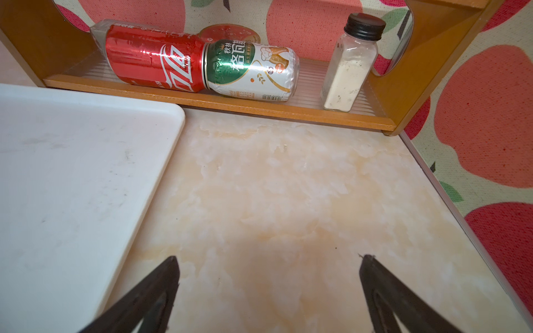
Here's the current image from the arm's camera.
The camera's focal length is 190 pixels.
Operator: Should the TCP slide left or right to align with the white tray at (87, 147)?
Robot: Left!
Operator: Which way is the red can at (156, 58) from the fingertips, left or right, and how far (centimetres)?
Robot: Looks like 14 centimetres left.
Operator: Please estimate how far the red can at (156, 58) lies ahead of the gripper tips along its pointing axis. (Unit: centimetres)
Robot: Approximately 19 centimetres.
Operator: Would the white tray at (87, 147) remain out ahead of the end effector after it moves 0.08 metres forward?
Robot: Yes.
